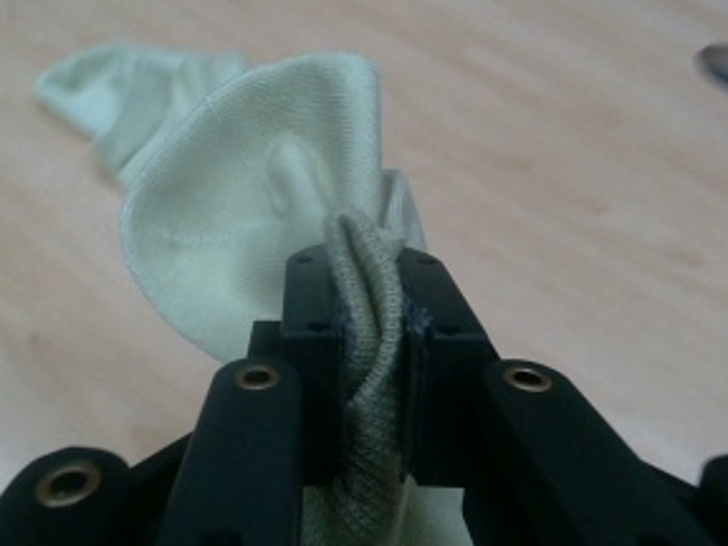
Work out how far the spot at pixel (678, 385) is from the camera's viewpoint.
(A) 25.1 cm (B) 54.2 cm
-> A
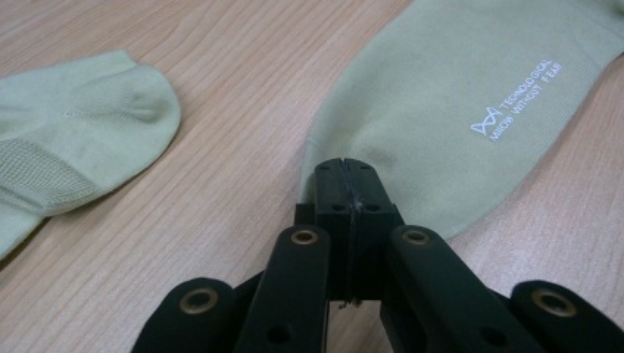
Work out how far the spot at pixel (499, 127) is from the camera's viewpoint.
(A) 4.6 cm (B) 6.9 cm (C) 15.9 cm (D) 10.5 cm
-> D
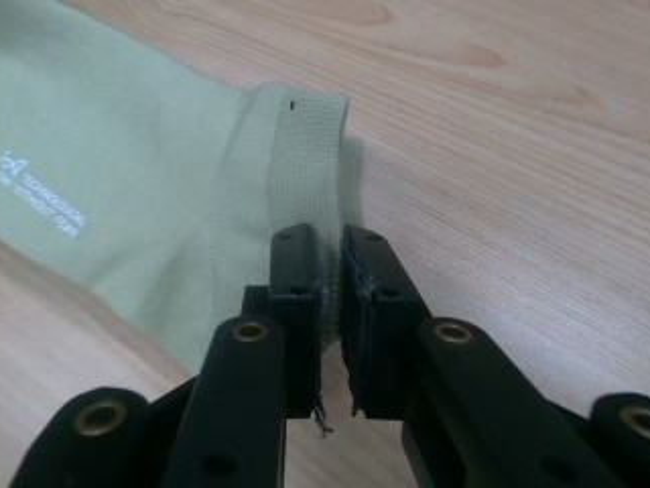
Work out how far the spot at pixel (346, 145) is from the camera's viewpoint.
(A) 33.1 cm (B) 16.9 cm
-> B
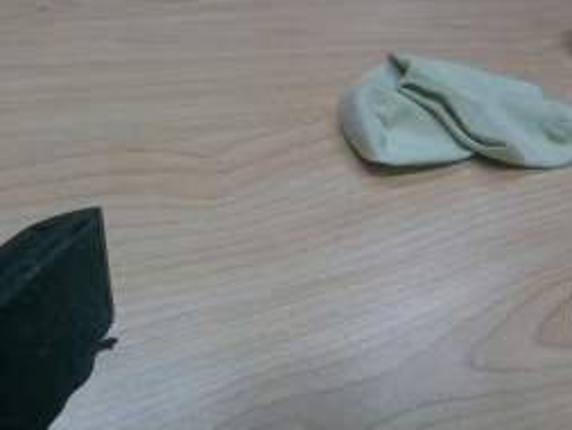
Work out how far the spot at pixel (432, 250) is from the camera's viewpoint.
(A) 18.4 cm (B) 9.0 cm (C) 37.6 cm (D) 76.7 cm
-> A
